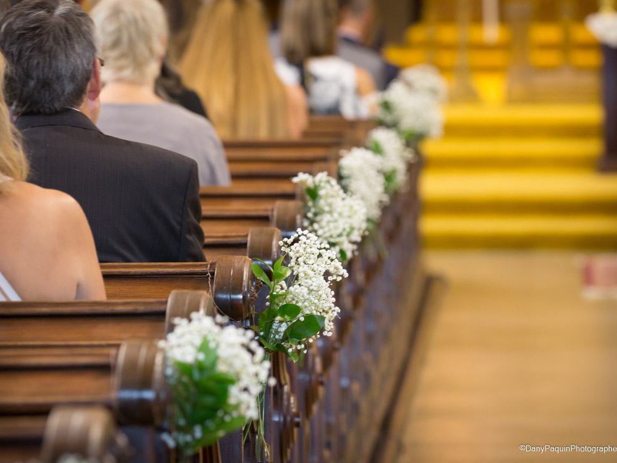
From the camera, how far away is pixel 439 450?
743 cm

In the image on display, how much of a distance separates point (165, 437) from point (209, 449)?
0.60m

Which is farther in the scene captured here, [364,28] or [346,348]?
[364,28]

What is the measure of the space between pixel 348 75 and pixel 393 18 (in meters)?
12.3

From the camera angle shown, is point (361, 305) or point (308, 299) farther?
point (361, 305)

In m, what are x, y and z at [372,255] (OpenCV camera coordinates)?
(0.28, 0.10, 7.64)

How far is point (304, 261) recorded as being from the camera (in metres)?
3.88

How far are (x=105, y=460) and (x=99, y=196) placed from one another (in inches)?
75.6

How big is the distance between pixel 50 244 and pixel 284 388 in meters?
1.17

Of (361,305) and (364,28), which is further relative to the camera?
(364,28)

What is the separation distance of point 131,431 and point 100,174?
4.94 ft

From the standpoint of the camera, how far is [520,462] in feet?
23.2

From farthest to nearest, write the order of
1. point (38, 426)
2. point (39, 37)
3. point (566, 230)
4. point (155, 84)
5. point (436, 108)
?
point (566, 230), point (436, 108), point (155, 84), point (39, 37), point (38, 426)

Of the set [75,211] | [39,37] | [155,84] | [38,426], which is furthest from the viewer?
[155,84]

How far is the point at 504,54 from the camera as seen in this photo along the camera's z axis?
22114 millimetres

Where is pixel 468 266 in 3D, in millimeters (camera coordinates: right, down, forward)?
(1324, 287, 14570)

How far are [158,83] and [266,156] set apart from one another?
581 millimetres

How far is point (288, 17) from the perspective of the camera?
381 inches

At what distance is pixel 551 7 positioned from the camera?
23177 mm

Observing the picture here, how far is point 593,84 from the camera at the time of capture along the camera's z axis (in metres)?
19.0

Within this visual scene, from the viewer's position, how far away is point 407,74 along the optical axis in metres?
11.8

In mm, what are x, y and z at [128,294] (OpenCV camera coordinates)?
(-354, 124, 3469)

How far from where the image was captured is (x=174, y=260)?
12.7ft
